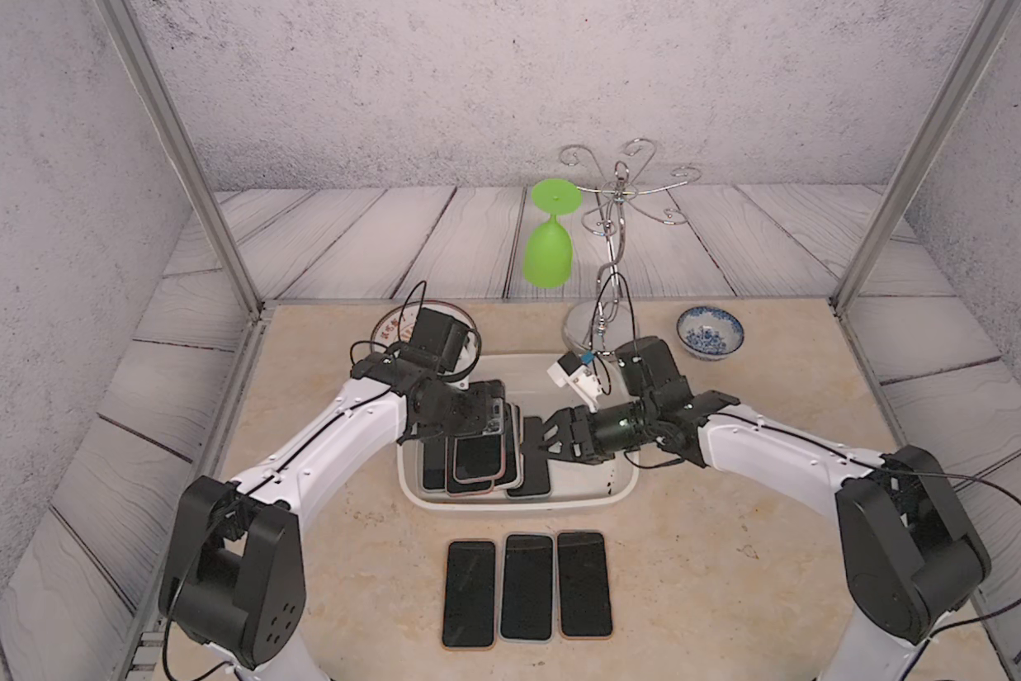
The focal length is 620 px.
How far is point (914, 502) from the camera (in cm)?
52.9
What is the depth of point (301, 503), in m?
0.486
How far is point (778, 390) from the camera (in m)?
1.110
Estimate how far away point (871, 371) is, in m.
1.187
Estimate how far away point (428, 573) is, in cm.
89.1
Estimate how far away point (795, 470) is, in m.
0.557
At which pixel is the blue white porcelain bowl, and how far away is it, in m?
(708, 333), 1.164 m
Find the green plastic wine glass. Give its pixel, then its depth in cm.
(546, 251), 98.8 cm
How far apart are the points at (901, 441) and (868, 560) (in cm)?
71.7
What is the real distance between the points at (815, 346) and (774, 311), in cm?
10.5
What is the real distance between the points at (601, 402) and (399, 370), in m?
0.289
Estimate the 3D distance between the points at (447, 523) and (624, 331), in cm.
50.3
